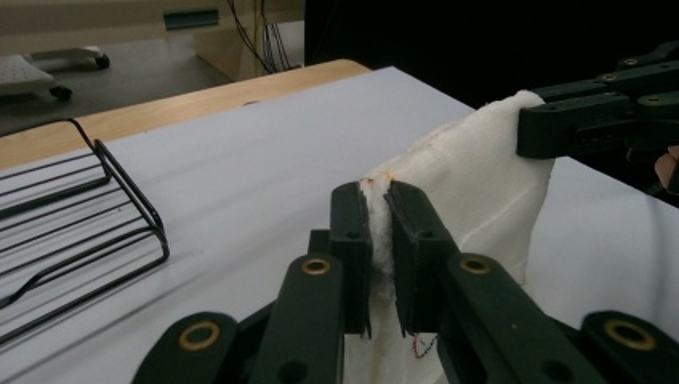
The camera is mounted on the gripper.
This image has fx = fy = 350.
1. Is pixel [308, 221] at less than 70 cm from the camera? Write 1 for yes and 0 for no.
1
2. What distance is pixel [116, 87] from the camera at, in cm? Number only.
159.1
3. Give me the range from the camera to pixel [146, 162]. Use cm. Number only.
32.4
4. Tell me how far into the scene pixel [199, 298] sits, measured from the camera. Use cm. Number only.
23.1
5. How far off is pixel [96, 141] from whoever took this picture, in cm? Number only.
26.7
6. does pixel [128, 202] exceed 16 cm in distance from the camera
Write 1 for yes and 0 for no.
1
